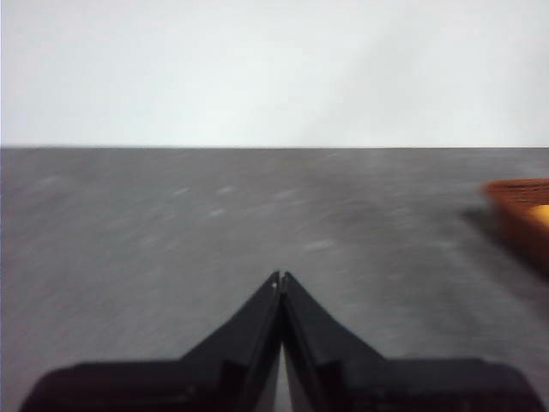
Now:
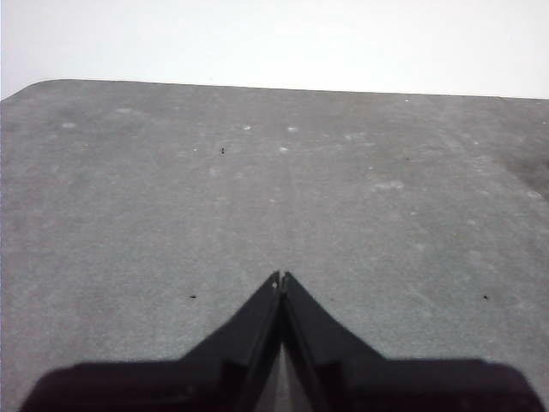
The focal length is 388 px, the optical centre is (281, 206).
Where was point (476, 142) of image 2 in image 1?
[396, 195]
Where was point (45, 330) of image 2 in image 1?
out of view
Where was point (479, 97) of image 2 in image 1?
[396, 149]
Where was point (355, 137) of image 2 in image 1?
[287, 196]
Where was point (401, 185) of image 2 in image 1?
[331, 243]
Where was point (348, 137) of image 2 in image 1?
[280, 196]
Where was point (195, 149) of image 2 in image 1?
[126, 219]
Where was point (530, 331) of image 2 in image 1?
hidden
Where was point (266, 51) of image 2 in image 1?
[197, 114]
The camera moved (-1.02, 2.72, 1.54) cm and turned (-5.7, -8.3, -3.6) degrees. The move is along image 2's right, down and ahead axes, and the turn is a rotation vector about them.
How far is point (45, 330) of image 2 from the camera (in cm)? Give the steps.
In image 1: out of view, so can't triangulate
Depth ~ 25.0 cm
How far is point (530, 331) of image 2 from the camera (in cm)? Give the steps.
In image 1: hidden, so can't triangulate
Depth ~ 27.1 cm
